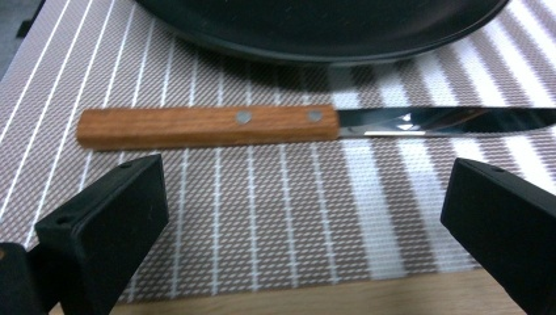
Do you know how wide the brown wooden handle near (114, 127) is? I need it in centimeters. 1.5
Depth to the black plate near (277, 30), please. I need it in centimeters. 13.3
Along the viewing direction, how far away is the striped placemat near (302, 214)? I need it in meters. 0.102
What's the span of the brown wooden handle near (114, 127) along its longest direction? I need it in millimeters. 97
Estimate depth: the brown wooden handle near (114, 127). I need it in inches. 4.1
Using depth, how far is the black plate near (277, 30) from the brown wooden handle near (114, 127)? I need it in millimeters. 82
